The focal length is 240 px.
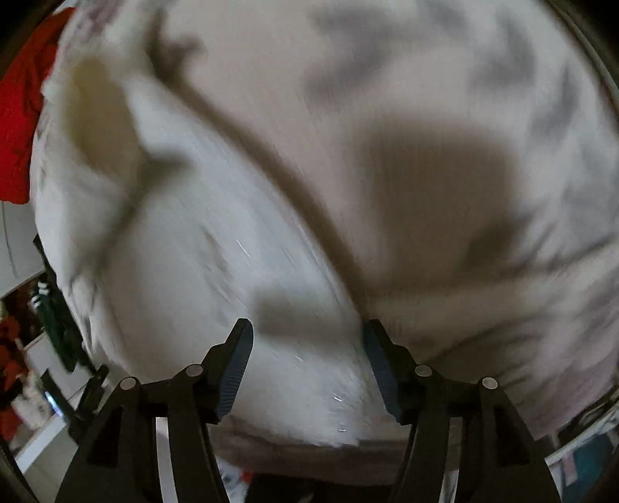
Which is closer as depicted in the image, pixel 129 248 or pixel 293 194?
pixel 293 194

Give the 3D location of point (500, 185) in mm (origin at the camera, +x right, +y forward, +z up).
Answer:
(75, 67, 30)

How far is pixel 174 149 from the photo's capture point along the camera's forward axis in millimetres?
101

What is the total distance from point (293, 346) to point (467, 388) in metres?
0.087

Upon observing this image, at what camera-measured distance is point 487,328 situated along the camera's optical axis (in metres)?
0.089

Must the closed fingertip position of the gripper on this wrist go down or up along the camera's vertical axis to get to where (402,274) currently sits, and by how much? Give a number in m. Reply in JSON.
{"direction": "up", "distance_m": 0.032}

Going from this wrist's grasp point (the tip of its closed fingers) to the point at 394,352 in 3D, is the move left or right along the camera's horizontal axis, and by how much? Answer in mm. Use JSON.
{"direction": "right", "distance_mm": 32}

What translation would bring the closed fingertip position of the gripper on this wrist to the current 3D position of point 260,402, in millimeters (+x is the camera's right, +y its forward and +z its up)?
(-35, 16, -63)

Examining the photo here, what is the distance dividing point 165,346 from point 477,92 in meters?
0.237

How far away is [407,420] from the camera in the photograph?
63 millimetres

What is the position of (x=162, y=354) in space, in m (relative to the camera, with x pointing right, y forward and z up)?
(-0.117, 0.154, -0.074)

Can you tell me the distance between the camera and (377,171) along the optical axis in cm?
8.1

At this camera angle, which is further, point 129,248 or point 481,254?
point 129,248

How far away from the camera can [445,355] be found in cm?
10.1

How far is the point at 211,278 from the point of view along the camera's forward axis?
12.4 cm

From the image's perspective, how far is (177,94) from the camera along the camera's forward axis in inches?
3.56

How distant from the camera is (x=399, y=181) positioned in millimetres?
80

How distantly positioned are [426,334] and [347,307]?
4.1 cm

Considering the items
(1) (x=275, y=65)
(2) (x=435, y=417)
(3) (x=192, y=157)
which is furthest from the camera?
(3) (x=192, y=157)

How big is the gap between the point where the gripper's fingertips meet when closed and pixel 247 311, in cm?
3.6

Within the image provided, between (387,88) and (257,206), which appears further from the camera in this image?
(257,206)

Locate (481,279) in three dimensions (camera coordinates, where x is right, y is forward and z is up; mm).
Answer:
(75, 83, -8)

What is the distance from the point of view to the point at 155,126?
0.321 ft

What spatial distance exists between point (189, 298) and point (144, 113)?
0.390 ft

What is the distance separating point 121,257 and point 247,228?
0.119m

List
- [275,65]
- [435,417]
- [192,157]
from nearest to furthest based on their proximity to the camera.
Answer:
[435,417], [275,65], [192,157]

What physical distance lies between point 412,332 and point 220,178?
0.377ft
